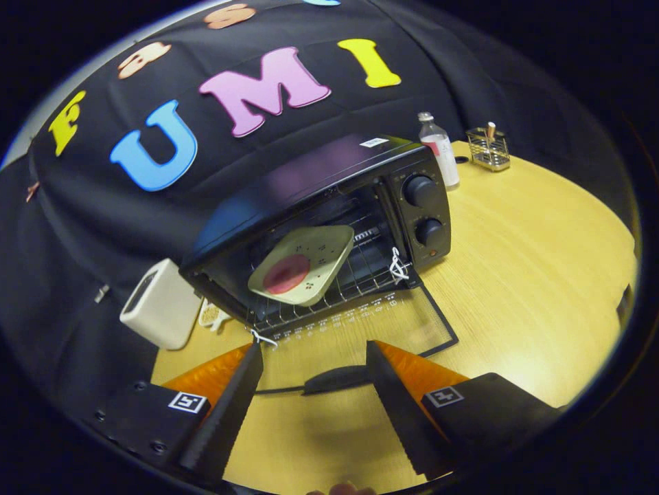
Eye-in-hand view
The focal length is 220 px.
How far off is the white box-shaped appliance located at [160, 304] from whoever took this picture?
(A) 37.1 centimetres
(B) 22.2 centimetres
A
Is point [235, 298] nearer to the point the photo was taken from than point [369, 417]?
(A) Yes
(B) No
B
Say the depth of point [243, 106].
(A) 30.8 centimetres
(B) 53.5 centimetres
B
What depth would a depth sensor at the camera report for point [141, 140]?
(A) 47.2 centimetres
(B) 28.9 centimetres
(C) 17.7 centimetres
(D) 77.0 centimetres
A
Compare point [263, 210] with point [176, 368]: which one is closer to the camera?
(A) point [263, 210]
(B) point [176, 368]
A
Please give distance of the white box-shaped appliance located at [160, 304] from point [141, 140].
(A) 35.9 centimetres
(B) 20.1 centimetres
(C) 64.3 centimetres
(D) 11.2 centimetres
C
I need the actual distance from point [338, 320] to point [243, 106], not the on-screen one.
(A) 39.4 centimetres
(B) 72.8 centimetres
B
